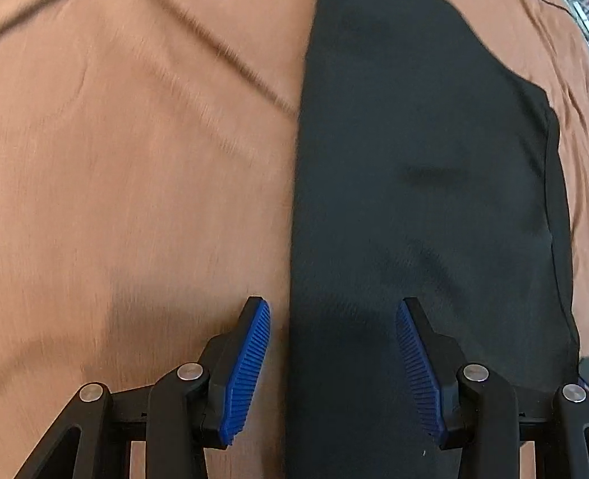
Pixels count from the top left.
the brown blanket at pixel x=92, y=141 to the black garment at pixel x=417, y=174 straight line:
14.1 cm
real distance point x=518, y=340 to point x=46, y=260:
24.0 cm
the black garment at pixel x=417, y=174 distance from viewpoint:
15.5 cm
